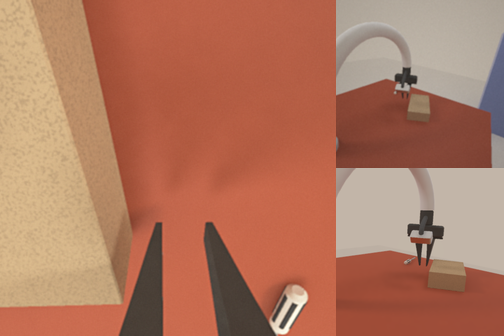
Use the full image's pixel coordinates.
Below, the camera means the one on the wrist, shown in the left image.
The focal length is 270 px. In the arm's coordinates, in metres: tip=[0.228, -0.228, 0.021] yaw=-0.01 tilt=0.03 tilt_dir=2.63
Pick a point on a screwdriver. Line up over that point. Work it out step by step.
Screwdriver: pixel (287, 308)
Going straight down, the gripper lands at: (181, 197)
Offset right in the picture: about 0.075 m
Offset up in the picture: about -0.086 m
Picture right, in the arm's axes = (cos(yaw), sin(yaw)) = (cos(-0.01), sin(-0.01)) = (1.000, -0.010)
Picture up, in the arm's axes = (-sin(yaw), cos(yaw)) = (0.010, 1.000)
Move = offset right * picture right + offset up * picture up = 0.075 * (1.000, -0.010) + (-0.086) * (0.010, 1.000) = (0.074, -0.087) m
New position = tip + move = (0.228, -0.228) + (0.074, -0.087) = (0.302, -0.315) m
Distance to move = sqrt(0.074^2 + (-0.087)^2) = 0.114 m
Lined up already (within 0.02 m)? 0.114 >= 0.02, so no
